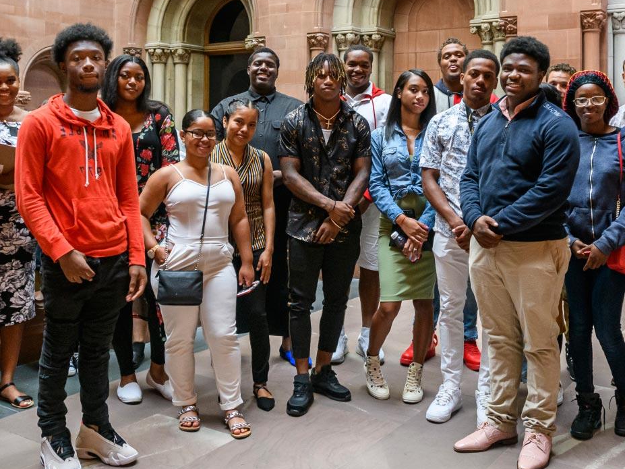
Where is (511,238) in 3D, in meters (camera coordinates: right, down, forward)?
(0.80, 0.02, 2.92)

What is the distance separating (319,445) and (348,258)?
0.99m

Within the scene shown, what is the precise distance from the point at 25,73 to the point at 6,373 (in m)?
9.08

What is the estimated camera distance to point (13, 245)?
3764 mm

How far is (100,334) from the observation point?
9.80ft

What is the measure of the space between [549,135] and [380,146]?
4.00 feet

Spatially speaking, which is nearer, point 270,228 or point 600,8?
point 270,228

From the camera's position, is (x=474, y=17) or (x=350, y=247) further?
(x=474, y=17)

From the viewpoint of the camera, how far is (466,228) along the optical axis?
3175 millimetres

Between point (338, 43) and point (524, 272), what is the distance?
897 centimetres

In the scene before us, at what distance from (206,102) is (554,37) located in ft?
22.1

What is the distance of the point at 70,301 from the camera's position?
286cm

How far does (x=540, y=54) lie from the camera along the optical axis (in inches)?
116

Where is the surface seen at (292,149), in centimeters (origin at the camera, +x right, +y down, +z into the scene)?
(-10, -43, 373)

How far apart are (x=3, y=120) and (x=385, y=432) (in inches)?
97.2

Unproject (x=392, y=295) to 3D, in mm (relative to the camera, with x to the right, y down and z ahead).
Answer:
(411, 312, 3716)

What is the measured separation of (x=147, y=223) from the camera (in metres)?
3.40

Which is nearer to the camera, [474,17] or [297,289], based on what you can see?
[297,289]

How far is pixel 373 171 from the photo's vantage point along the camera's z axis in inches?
151

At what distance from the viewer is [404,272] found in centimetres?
372

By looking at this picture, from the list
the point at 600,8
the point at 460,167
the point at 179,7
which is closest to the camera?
the point at 460,167

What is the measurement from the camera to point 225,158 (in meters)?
3.66

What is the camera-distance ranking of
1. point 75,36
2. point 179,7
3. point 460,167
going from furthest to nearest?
point 179,7 > point 460,167 > point 75,36
